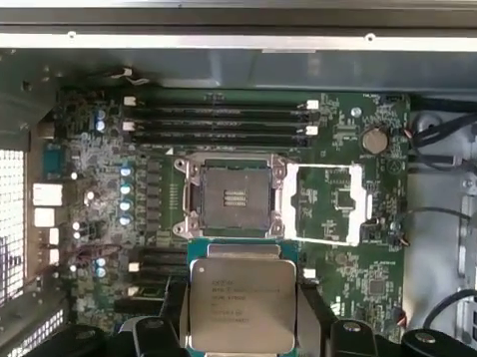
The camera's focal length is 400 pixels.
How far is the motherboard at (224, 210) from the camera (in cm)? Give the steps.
True span ≈ 27.8 cm
Edges: (70, 207), (401, 215)
Apparent span = √((401 − 70)² + (215 − 207)²) = 331 px
Distance from the camera = focal length × true span / apparent span = 400 × 27.8 / 331 = 33.6 cm
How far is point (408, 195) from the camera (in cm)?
34.1
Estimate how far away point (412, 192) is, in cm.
34.1
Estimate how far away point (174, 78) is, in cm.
30.3
